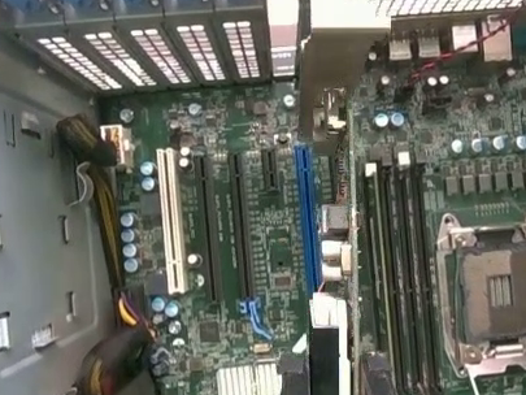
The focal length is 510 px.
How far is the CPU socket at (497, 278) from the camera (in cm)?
30.8
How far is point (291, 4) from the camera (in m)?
0.214
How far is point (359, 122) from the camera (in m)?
0.318
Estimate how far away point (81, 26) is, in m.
0.210
